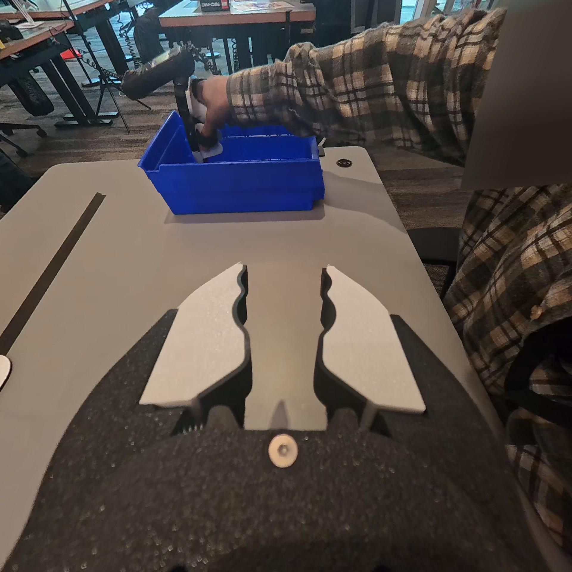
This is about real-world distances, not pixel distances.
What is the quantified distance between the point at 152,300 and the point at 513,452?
1.486 feet

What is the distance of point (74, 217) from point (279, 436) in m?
0.599

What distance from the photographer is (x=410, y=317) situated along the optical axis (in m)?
0.320

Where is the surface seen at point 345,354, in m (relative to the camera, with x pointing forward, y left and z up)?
(0.076, -0.019, -0.022)

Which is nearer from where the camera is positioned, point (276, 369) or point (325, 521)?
point (325, 521)

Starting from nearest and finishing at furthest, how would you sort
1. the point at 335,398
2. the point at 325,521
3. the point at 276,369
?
1. the point at 325,521
2. the point at 335,398
3. the point at 276,369

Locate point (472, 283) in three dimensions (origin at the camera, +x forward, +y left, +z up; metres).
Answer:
(0.304, -0.237, 0.004)

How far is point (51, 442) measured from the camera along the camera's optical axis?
0.250 m

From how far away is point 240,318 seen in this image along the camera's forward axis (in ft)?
0.326

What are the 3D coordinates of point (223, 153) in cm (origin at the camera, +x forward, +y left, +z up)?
(54.5, 14.1, 30.0)

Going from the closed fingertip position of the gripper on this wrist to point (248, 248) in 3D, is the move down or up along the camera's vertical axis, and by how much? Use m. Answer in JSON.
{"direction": "up", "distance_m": 0.053}

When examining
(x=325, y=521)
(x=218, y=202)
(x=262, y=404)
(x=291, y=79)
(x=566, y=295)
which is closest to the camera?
(x=325, y=521)

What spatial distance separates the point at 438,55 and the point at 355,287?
37.9 centimetres

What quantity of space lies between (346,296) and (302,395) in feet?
0.674

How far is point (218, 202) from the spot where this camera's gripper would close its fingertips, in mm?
343

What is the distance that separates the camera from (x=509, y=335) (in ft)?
0.771

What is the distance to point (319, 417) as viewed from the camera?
256 millimetres

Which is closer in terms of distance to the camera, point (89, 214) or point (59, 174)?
point (89, 214)

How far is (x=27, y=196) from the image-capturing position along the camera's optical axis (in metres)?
0.505

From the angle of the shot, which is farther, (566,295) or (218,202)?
(218,202)

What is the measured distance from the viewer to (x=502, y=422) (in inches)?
9.81

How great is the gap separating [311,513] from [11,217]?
709 mm

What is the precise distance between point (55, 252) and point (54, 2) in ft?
11.381

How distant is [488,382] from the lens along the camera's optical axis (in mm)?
271

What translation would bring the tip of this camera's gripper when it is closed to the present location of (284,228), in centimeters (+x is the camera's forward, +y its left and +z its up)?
(28.2, 0.1, 9.1)

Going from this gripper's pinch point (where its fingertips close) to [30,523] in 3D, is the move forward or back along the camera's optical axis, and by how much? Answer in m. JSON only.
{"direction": "back", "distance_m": 0.102}

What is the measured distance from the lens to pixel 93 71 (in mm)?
3325
